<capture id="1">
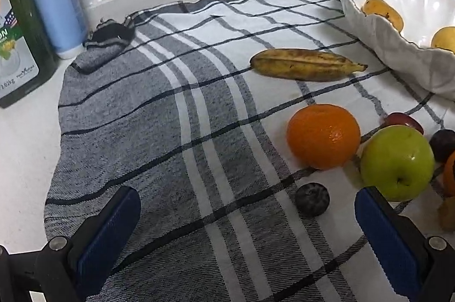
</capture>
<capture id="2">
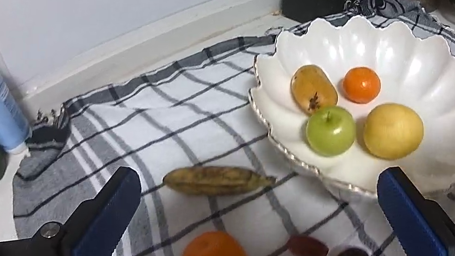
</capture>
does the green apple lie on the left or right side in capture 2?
Right

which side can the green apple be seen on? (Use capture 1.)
Right

